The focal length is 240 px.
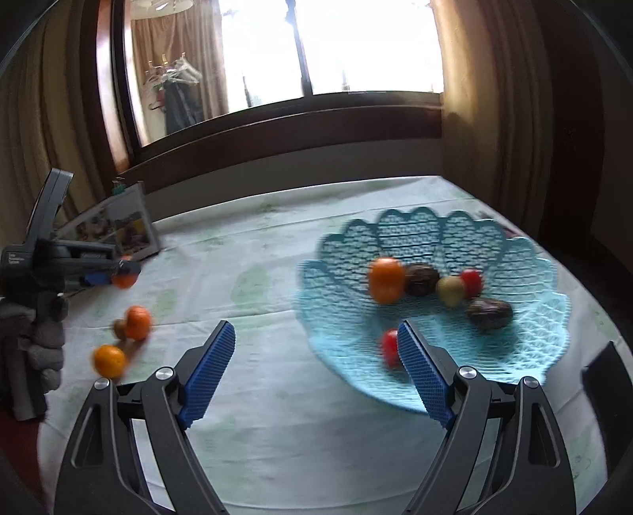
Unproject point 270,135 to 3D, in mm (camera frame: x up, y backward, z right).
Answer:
(380, -665, -133)

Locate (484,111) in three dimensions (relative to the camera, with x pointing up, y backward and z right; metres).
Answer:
(0.457, -0.508, 0.527)

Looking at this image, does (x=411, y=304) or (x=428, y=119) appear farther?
(x=428, y=119)

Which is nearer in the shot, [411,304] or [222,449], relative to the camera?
[222,449]

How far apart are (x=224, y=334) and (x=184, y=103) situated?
1.895 m

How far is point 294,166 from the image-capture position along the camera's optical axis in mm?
719

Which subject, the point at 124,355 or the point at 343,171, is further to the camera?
the point at 343,171

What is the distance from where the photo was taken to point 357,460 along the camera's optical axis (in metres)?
0.110

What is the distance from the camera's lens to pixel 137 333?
0.207 m

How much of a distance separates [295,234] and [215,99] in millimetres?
2136

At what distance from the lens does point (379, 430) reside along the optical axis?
0.408 feet

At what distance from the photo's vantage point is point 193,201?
0.739 metres

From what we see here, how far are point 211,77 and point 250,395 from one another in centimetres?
237.7

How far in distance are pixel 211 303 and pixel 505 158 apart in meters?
0.874

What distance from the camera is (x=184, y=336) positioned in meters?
0.218

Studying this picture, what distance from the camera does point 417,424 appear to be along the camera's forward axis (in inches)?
4.77

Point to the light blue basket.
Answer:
(526,356)

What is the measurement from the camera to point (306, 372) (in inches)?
6.78
